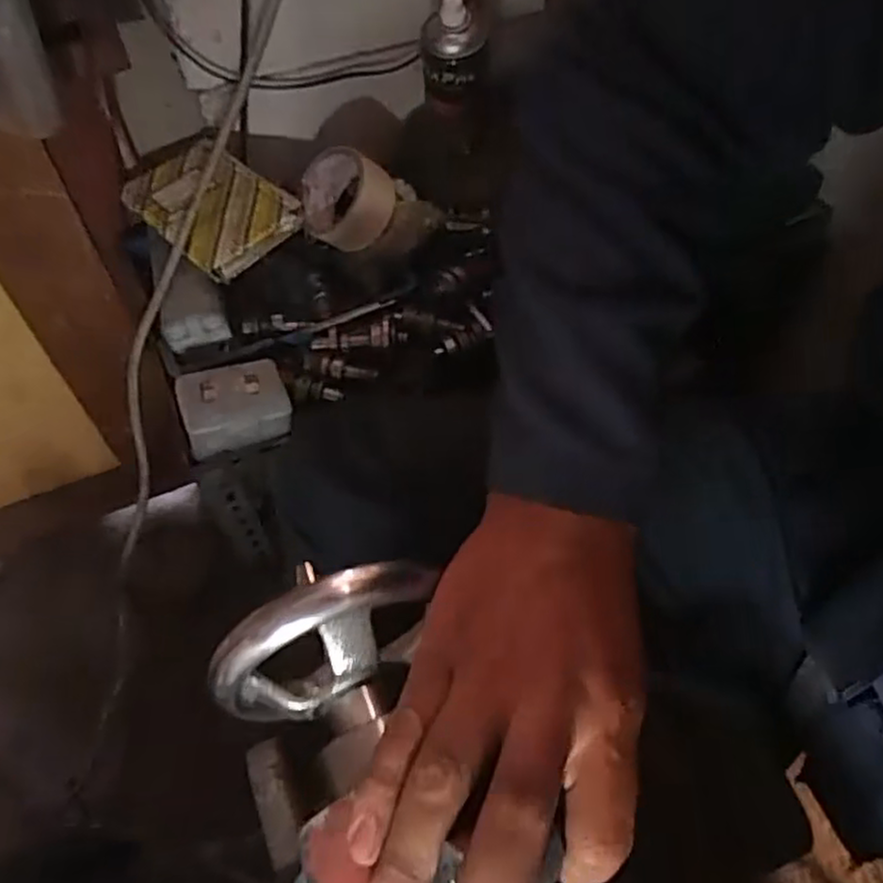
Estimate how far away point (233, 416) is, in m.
0.621
